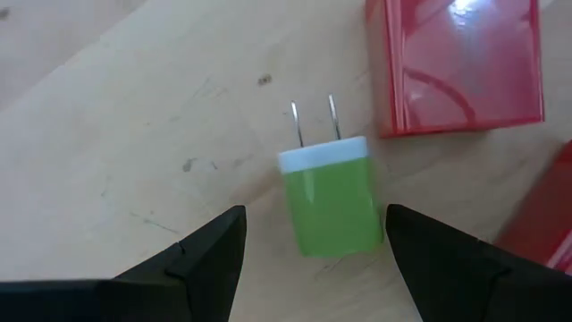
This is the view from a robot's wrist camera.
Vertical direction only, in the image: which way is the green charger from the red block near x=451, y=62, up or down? Down
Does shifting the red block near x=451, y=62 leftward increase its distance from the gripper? No
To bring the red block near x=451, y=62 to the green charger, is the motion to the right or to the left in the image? Left
